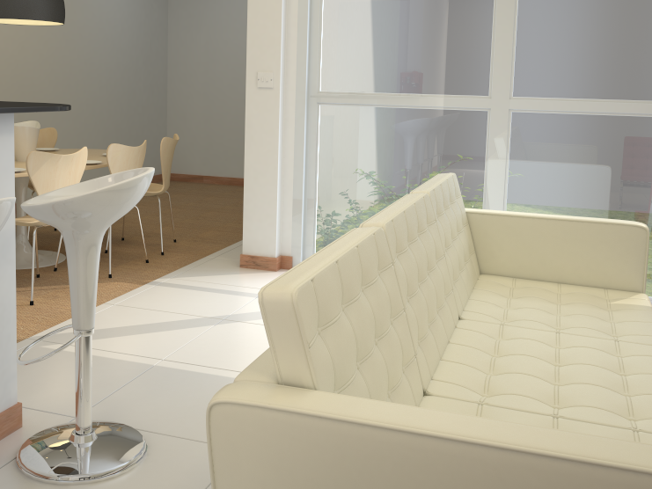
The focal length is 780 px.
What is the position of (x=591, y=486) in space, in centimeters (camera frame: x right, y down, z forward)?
(41, 38, 128)

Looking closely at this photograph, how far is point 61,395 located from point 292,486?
2126mm

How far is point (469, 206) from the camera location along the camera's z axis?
5.23 metres

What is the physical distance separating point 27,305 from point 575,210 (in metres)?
3.42

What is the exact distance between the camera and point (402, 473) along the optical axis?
1.37m

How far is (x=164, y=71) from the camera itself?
32.7 feet

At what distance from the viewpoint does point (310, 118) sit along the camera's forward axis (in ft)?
17.8

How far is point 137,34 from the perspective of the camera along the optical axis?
30.4 feet

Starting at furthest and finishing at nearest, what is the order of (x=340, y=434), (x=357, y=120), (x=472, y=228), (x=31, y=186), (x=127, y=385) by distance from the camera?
(x=31, y=186) → (x=357, y=120) → (x=472, y=228) → (x=127, y=385) → (x=340, y=434)

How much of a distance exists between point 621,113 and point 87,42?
5.78 metres

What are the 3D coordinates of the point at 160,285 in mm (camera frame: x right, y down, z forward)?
(-1072, 264, 5049)

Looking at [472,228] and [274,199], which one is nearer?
[472,228]

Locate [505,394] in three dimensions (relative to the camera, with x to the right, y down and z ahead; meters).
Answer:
(0.52, 0.43, 2.33)

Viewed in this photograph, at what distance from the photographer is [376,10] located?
5160 millimetres

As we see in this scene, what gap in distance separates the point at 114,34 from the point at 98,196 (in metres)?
6.98

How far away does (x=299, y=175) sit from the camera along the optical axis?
546cm

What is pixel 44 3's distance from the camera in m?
5.09

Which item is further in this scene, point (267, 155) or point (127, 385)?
point (267, 155)

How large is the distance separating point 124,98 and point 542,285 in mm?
6762

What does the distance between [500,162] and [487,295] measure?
194 centimetres

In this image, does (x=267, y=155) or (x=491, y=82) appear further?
(x=267, y=155)

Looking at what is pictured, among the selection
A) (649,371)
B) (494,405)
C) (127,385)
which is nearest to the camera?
(494,405)

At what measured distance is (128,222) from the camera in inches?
284
